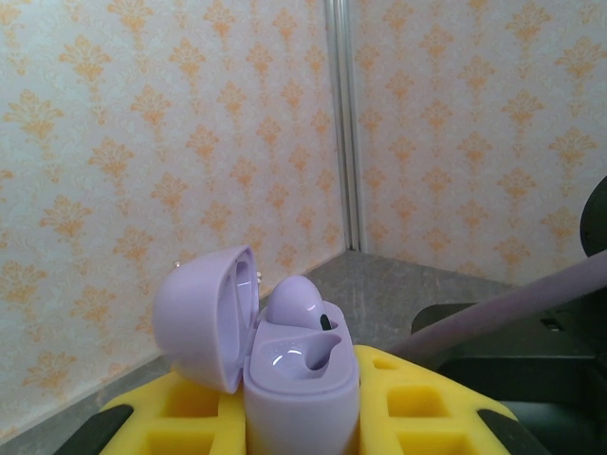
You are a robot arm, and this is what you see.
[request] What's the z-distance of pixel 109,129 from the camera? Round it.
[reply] Close to 49 cm.
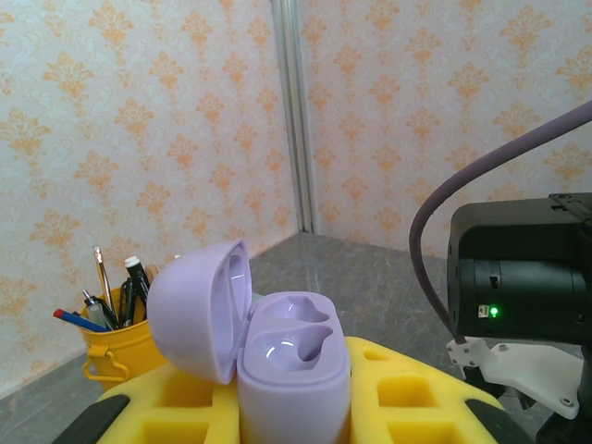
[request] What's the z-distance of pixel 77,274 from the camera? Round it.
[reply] Close to 50 cm.
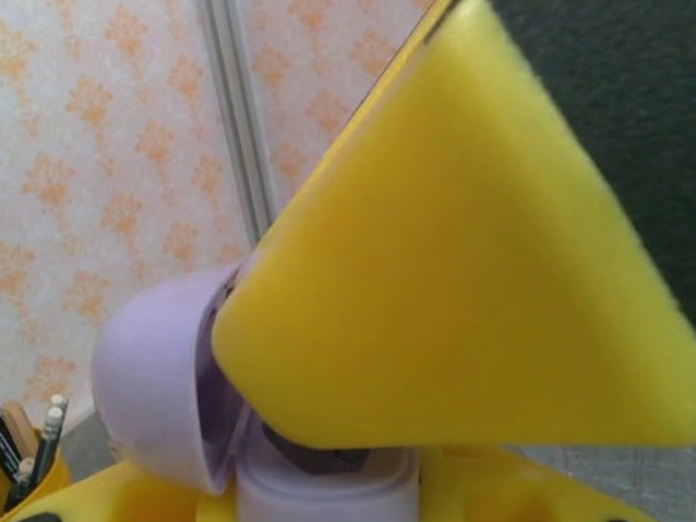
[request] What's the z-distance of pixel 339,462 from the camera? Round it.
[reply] Close to 6 cm.
